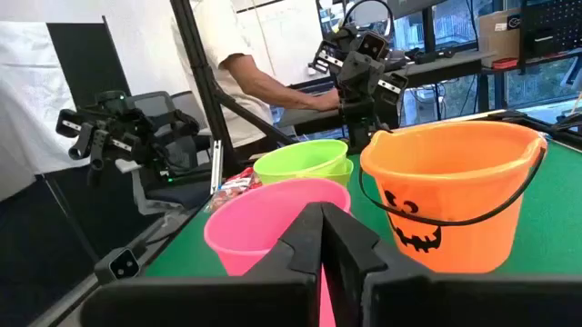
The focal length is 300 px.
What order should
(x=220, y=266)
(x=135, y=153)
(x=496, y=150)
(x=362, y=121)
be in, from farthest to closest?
(x=135, y=153)
(x=362, y=121)
(x=220, y=266)
(x=496, y=150)

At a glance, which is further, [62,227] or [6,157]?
[62,227]

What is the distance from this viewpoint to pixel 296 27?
3272 mm

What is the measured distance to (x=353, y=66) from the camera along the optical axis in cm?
53.1

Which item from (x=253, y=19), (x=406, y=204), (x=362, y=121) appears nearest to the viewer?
(x=406, y=204)

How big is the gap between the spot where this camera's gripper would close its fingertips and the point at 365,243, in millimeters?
37

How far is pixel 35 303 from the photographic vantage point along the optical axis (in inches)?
70.55

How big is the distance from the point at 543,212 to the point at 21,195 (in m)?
2.442

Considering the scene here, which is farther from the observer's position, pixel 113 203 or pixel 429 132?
pixel 113 203

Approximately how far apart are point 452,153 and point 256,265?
14.28 inches

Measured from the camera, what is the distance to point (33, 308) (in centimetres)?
177.9

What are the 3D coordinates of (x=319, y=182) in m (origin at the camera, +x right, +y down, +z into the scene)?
(0.026, 0.019, 0.337)

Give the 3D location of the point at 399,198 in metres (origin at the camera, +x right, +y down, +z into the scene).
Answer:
(0.097, 0.031, 0.279)

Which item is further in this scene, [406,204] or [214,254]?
[214,254]

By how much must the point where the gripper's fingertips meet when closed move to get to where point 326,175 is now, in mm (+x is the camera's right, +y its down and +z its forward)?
(29, -5, 281)

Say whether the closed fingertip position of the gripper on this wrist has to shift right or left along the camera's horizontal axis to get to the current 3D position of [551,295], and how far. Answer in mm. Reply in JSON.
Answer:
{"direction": "right", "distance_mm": 21}

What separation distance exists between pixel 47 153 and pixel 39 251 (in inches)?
24.11

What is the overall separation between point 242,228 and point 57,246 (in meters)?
2.248

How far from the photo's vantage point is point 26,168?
1.782 meters

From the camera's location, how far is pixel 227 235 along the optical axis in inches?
12.51

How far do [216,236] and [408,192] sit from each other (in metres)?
0.189

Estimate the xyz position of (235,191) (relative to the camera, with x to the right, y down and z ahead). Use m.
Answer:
(-0.139, 0.060, 0.678)

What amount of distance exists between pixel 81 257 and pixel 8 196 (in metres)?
0.609

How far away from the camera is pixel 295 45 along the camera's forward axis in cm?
334.2

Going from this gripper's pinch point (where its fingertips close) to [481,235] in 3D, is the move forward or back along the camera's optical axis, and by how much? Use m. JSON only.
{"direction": "forward", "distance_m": 0.157}

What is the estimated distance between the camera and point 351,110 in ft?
2.315

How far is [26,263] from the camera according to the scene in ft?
5.805
